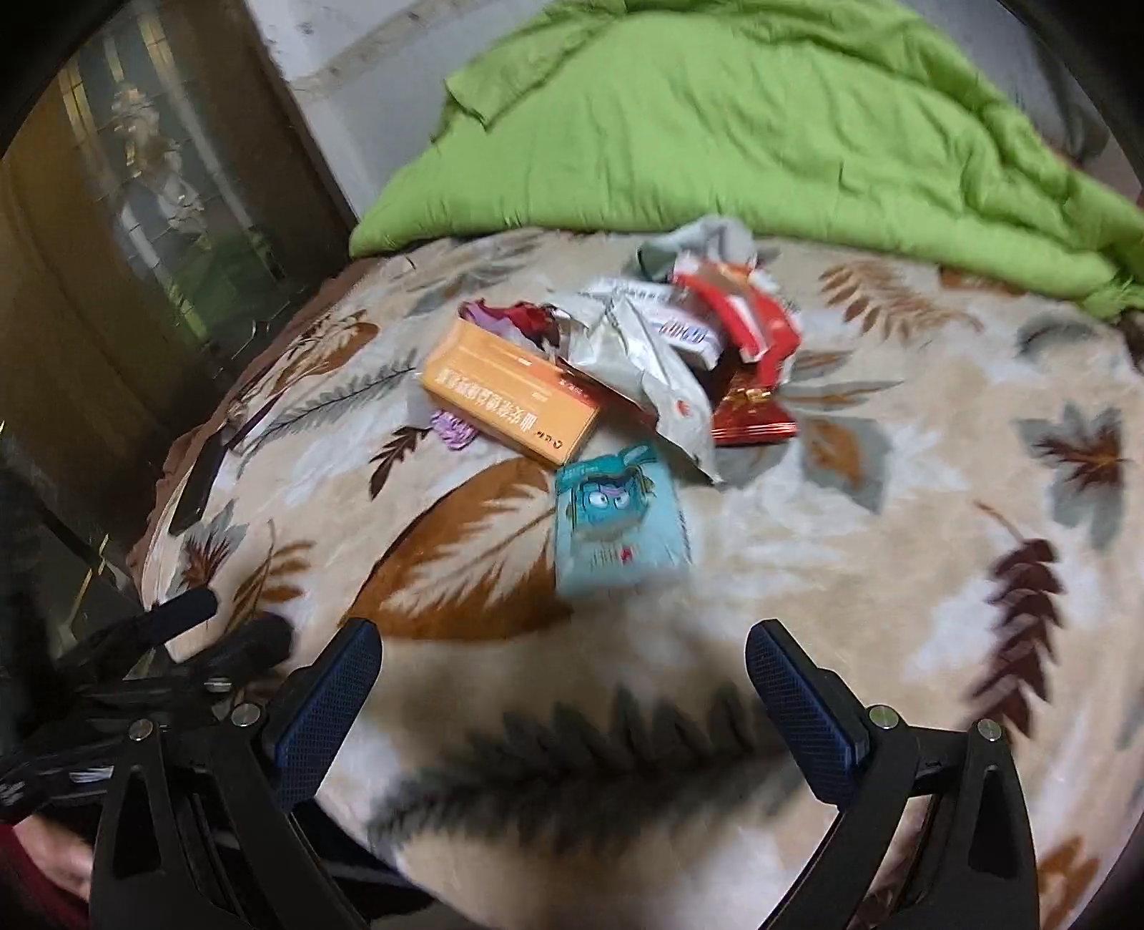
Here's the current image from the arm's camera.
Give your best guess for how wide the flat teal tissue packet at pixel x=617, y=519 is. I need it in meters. 0.056 meters
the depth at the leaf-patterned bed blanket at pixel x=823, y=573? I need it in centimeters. 16.4 centimeters
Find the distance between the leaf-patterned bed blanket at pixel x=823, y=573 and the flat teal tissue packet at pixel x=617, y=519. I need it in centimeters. 9.4 centimeters
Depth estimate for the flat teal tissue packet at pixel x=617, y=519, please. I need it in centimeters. 18.0 centimeters
